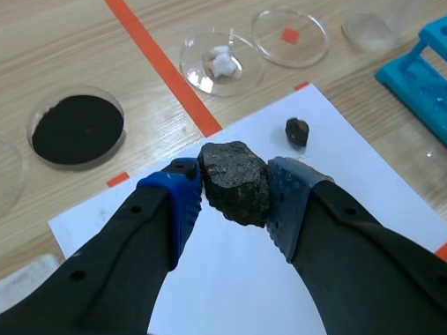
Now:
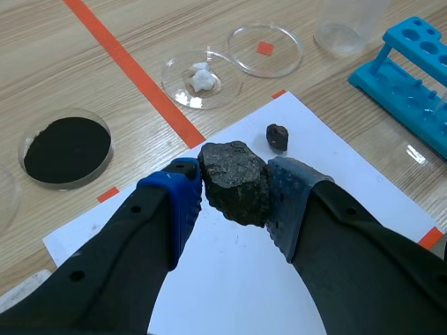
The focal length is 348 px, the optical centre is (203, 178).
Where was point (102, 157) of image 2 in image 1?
[114, 139]
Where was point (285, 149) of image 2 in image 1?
[304, 145]
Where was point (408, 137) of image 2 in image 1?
[433, 141]
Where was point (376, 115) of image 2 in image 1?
[402, 116]
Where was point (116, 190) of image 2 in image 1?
[127, 176]
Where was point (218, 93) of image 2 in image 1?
[238, 79]
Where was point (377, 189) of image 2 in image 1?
[396, 195]
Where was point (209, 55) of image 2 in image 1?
[231, 39]
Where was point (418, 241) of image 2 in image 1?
[433, 251]
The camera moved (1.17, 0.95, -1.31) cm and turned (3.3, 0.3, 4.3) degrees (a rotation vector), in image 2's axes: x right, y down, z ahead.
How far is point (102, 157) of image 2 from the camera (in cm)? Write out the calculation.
In image 1: (114, 139)
Lens distortion: small
Corrected for the turn = (114, 139) rotated by (-3.3, -0.3, -4.3) degrees = (111, 166)
Shift in x = 111 − 102 = 9 px, too small to triangulate
Estimated depth ≈ 33.5 cm
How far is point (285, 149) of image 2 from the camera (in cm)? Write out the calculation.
In image 1: (304, 145)
Lens distortion: small
Corrected for the turn = (304, 145) rotated by (-3.3, -0.3, -4.3) degrees = (300, 158)
Shift in x = 300 − 285 = 15 px
Pixels from centre = 300 − 203 = 97 px
Depth = (focal length × move right − pixels from centre × move ahead) / shift = (348 × 1.17 − 97 × (-1.31)) / 15 = (407.16 − (-127.07)) / 15 = 534.23 / 15 = 35.6 cm
